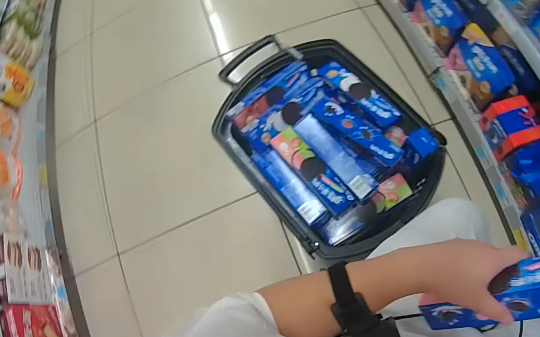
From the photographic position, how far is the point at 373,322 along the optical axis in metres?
0.348

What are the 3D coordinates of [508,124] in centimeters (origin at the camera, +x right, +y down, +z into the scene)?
(66.4, -15.6, 84.8)

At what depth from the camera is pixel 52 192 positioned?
138.9cm

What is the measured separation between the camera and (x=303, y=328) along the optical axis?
13.63 inches

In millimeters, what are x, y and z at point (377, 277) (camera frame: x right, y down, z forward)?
(107, 108, 333)

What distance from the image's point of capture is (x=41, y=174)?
1352mm

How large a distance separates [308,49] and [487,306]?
712 mm

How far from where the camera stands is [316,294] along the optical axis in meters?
0.370

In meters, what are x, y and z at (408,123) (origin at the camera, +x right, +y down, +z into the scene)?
(0.306, -0.110, 0.758)

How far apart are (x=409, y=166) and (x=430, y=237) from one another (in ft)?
0.755

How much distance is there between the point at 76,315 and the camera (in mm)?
1191

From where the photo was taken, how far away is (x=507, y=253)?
32.0 centimetres

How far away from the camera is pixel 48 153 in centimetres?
144.8

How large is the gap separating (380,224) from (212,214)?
2.378 feet

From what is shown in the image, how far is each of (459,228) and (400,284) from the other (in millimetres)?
289

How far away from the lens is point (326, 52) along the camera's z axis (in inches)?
33.92
